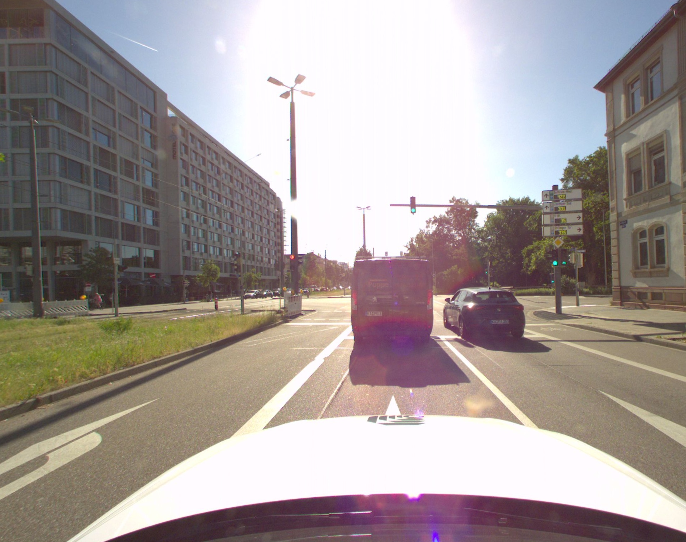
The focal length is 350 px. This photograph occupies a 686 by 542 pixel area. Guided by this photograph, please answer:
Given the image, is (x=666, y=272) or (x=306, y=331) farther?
(x=666, y=272)

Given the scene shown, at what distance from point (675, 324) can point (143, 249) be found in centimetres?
6383

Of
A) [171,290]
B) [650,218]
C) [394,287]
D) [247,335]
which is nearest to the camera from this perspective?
[394,287]

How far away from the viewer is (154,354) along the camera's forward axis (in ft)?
25.6

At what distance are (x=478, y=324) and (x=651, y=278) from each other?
39.8 ft

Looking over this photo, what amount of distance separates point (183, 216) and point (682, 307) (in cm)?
6764

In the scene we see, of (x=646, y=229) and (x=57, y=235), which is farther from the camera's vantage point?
(x=57, y=235)

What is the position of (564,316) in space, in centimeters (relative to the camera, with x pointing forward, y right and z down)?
(1363, 956, 195)

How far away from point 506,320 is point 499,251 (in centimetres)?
6554

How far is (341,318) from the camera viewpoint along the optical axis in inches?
636

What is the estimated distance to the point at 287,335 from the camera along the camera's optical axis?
10958 millimetres

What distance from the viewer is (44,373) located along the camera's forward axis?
6.07 m

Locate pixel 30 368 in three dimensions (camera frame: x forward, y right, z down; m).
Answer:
(7.22, -5.65, 1.79)

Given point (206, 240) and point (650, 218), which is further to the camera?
point (206, 240)

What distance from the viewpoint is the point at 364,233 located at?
161 ft

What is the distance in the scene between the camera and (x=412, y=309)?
26.7 ft

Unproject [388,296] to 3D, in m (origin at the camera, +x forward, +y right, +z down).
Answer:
(8.21, 1.13, 0.60)

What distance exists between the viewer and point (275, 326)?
1378 centimetres

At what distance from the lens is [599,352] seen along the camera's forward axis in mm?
6744

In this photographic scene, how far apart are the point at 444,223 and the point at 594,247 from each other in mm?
32899

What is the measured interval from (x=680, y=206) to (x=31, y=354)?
21.8 meters

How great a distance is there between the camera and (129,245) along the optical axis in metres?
55.4

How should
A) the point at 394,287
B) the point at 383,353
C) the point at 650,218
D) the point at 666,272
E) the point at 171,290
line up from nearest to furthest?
the point at 383,353
the point at 394,287
the point at 666,272
the point at 650,218
the point at 171,290
